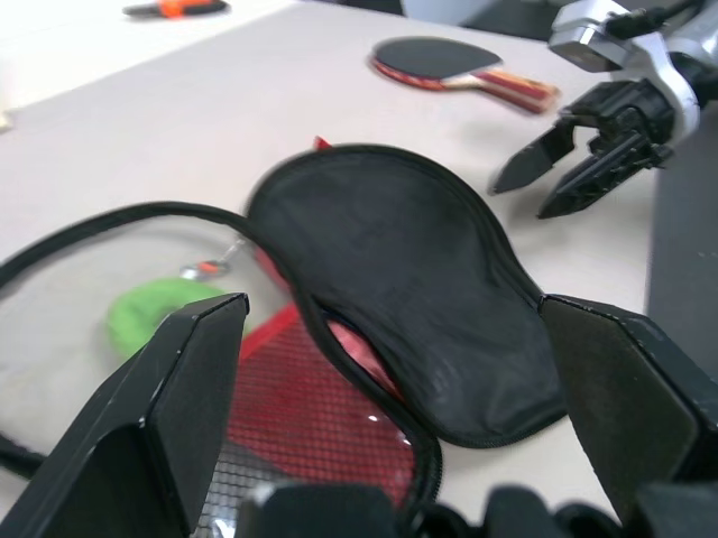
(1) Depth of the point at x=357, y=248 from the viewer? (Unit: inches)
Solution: 11.4
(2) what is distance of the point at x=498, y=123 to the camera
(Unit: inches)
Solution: 17.7
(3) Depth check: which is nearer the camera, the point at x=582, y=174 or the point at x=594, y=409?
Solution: point at x=594, y=409
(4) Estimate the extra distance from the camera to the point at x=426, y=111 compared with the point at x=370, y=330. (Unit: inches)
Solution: 8.7
